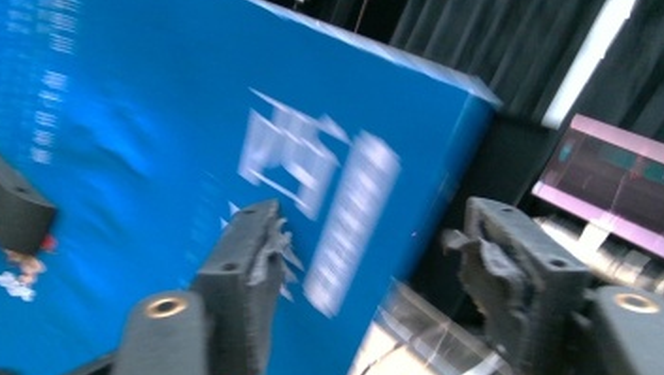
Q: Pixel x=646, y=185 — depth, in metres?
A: Approximately 1.62 metres.
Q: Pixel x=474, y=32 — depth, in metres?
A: Approximately 1.94 metres.
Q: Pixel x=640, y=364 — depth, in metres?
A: Approximately 0.05 metres.
